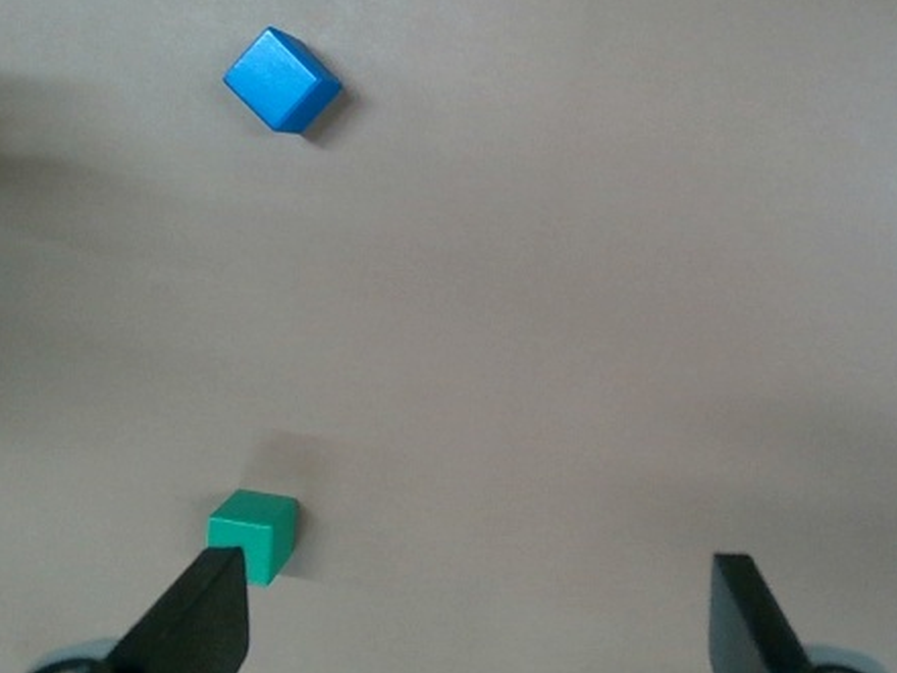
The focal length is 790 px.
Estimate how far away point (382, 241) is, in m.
0.585
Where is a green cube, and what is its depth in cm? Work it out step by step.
Position in the image: (255, 529)
Endpoints: (225, 500), (290, 556)
Size in pixels = √((290 − 225)² + (556 − 500)²) = 86 px
Physical size ≈ 6.5 cm
Distance = focal length × physical size ÷ size in pixels = 790 × 6.5 ÷ 86 = 59.7 cm
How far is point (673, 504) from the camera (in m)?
0.606
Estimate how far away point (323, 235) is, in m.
0.586
